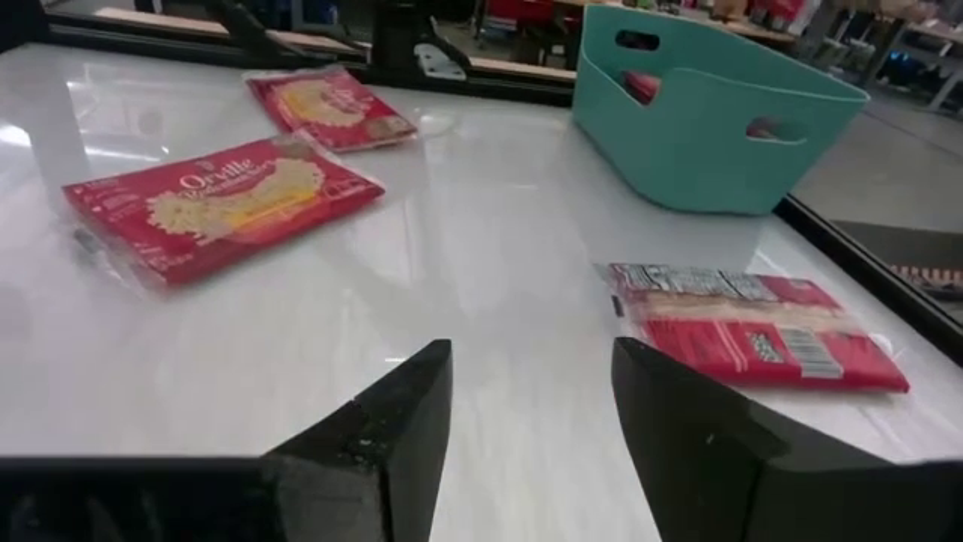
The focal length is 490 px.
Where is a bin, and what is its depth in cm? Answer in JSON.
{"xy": [677, 145], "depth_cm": 39.1}
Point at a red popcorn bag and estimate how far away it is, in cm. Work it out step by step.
Location: (191, 213)
Edges: (100, 240), (365, 178)
Apparent size = sqrt((365 - 100)**2 + (240 - 178)**2) = 272 px
Real size ~ 16.2 cm
Distance = focal length * real size / apparent size = 490 * 16.2 / 272 = 29.2 cm
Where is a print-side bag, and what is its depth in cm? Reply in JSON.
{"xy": [754, 328], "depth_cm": 29.3}
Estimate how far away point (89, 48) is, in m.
0.479
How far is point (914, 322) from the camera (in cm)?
35.7
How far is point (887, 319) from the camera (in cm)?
36.0
